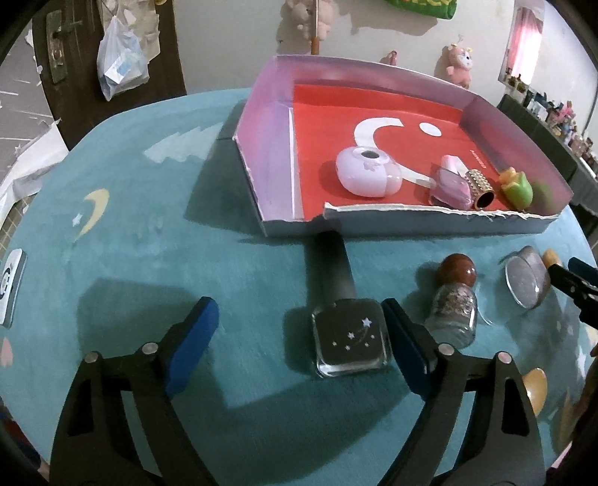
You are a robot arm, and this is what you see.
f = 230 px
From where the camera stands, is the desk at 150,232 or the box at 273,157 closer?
desk

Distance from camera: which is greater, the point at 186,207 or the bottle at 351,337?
point at 186,207

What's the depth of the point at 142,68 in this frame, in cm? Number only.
48.1

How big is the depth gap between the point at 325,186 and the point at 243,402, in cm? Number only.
8.0

